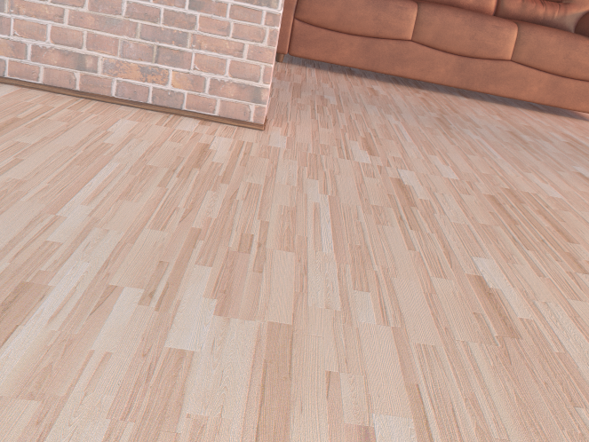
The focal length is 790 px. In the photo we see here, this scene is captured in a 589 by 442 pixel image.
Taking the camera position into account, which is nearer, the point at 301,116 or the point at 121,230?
the point at 121,230

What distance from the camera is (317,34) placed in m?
4.25

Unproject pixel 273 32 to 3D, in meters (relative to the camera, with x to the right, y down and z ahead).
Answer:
(-0.06, -0.56, 2.38)

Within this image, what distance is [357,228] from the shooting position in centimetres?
166

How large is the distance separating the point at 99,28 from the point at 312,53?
2029 mm

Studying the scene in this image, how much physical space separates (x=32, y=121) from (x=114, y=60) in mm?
441

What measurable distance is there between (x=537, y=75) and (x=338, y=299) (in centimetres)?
340

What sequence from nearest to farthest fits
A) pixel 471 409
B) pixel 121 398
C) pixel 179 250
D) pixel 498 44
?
1. pixel 121 398
2. pixel 471 409
3. pixel 179 250
4. pixel 498 44

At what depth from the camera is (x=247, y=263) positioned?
4.46 feet

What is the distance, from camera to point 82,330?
1031mm

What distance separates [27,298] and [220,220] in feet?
1.72

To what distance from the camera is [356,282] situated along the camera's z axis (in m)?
1.36

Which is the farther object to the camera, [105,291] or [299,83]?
[299,83]

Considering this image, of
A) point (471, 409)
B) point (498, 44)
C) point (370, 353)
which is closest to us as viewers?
point (471, 409)

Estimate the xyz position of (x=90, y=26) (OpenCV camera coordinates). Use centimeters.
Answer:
(-60, -57, 239)

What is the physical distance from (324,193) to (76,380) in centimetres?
105

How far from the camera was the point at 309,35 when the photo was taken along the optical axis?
4248 millimetres

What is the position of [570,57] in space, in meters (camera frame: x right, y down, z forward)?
(1.50, -0.89, 4.23)

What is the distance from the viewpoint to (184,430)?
0.85m

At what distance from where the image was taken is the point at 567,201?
2.28 metres

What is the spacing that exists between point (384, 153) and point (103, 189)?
1.09m

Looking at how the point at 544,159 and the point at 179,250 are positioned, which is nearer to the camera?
the point at 179,250

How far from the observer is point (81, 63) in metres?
2.42
